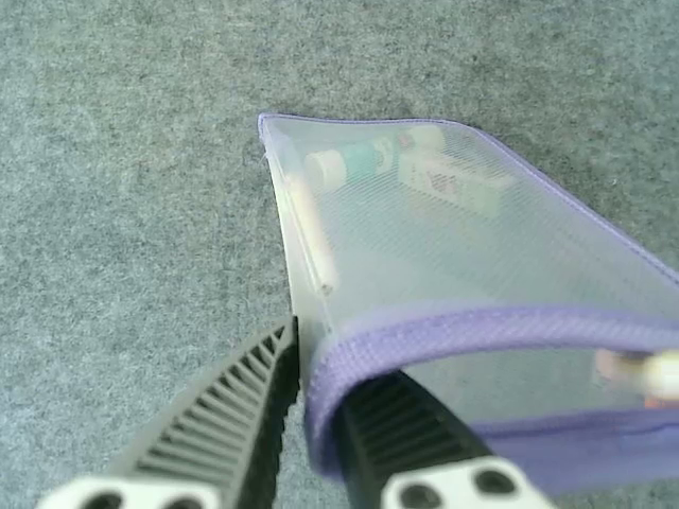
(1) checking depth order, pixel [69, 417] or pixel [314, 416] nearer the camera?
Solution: pixel [314, 416]
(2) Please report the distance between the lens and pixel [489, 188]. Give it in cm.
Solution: 25.0 cm
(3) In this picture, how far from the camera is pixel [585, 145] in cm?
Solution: 28.5 cm
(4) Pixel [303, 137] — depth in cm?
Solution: 26.7 cm
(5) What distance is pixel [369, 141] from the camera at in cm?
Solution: 26.4 cm
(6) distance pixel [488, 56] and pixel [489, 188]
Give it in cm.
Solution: 9.5 cm
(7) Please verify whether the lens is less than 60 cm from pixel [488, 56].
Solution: yes
